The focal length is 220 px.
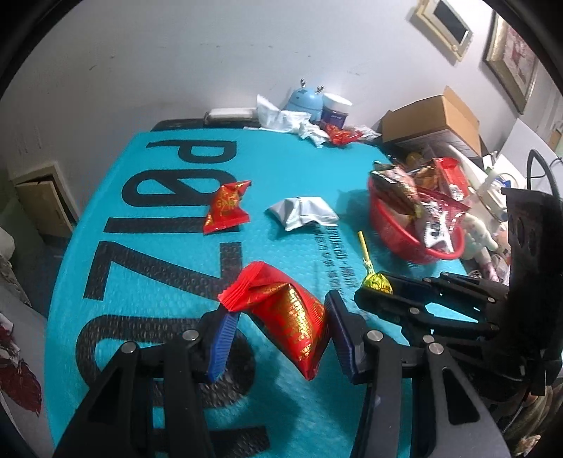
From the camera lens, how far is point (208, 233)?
233 millimetres

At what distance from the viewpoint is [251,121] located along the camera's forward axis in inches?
17.25

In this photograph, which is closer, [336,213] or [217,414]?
[217,414]

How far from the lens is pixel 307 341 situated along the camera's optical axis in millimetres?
90

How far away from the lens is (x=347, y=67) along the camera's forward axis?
0.40 metres

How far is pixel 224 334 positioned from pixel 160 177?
0.916 feet

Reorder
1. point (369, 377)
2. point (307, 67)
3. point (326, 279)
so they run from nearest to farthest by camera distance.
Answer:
1. point (369, 377)
2. point (326, 279)
3. point (307, 67)

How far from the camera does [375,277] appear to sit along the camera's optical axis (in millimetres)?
156

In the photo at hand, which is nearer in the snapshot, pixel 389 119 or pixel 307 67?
pixel 307 67

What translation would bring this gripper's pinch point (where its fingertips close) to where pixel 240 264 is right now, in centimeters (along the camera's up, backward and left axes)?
(0.8, -8.7, 4.1)

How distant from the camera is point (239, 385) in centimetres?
14.4

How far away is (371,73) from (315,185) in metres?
0.41

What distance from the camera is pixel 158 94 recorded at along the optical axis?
0.38m

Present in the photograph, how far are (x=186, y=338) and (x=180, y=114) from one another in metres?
0.55

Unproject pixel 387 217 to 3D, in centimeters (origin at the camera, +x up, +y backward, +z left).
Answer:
(2.4, -23.2, -12.6)

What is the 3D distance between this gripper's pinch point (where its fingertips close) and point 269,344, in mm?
72

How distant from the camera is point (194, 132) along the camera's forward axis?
14.80 inches

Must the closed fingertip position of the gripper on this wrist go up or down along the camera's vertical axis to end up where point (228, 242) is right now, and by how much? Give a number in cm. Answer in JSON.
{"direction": "up", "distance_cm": 3.0}

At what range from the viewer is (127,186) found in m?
0.25

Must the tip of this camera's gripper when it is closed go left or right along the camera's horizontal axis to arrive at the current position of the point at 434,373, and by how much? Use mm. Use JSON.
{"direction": "right", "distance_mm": 53}

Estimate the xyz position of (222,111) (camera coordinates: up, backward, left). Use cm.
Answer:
(29.3, -42.6, 13.3)

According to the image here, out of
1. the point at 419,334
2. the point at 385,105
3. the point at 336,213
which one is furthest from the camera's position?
the point at 385,105

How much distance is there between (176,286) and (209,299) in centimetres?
3.6

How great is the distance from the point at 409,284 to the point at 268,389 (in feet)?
0.47

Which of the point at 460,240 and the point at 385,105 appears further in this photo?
the point at 385,105

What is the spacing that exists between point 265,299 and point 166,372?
2.24 inches

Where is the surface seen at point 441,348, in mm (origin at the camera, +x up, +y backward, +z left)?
(-44, -60, -64)
